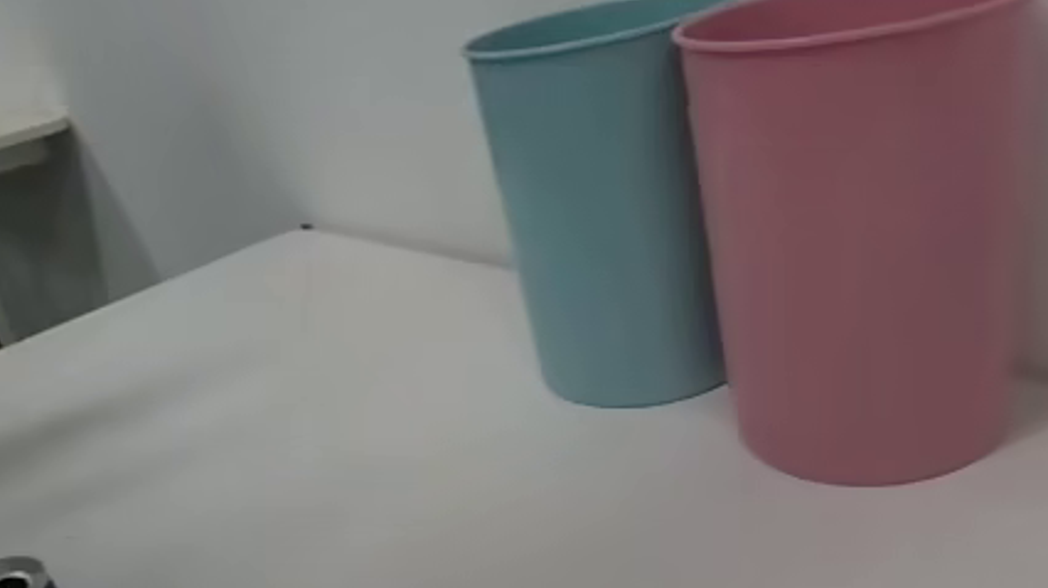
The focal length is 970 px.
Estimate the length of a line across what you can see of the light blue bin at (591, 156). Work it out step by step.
Physical span: about 26.4 cm
Opposite edges: (595, 6), (595, 404)
Span in the image = 404 - 6 = 398 px
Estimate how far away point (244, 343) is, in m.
0.851
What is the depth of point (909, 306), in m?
0.443
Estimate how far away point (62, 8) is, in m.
1.443
